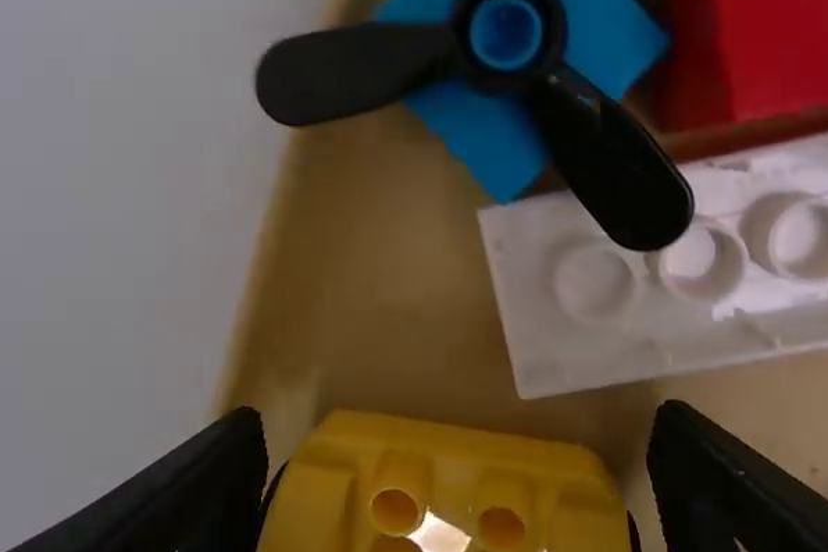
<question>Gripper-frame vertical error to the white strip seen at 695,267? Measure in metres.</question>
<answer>up 0.032 m</answer>
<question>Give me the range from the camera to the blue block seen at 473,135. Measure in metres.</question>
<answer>0.078 m</answer>
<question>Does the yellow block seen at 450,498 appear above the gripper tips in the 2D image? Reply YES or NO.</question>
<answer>NO</answer>
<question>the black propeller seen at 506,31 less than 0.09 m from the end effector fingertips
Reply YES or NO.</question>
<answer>YES</answer>
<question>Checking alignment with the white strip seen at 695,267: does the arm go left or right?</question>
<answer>right</answer>
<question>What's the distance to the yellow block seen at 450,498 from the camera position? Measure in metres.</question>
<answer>0.084 m</answer>
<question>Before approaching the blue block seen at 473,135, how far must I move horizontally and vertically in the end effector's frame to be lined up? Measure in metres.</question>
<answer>right 0.002 m, then up 0.052 m</answer>
